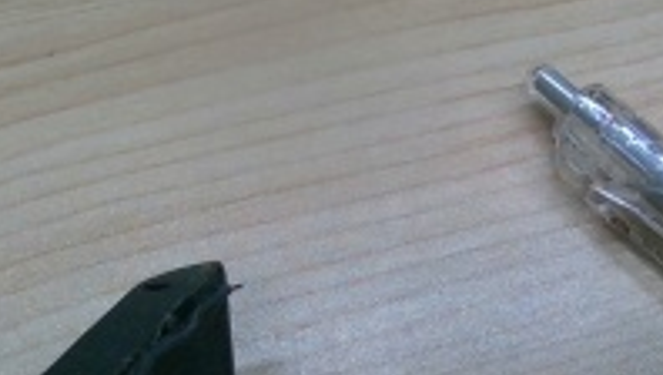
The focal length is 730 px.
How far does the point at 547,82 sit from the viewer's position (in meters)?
0.125

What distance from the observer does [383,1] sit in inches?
5.92

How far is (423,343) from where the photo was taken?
4.21 inches

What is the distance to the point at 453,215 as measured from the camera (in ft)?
0.392

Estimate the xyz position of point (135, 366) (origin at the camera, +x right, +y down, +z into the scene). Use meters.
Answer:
(-0.018, 0.017, 0.069)

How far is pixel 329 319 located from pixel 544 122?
5.4cm

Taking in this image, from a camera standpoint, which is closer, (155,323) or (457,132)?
(155,323)

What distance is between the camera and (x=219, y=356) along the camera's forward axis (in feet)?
0.279

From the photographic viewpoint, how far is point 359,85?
5.43 inches

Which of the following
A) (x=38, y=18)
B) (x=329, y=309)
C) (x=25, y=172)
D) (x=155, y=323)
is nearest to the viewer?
(x=155, y=323)

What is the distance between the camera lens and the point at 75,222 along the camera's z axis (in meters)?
0.125

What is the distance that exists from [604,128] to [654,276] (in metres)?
0.025

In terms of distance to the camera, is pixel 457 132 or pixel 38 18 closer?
pixel 457 132

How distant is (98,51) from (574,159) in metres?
0.092

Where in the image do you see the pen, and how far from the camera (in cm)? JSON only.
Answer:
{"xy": [657, 192], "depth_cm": 10.8}

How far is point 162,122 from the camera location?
137 mm

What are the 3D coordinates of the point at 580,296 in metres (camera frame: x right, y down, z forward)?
(0.039, 0.017, 0.109)

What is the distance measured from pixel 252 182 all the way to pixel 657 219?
0.067 metres
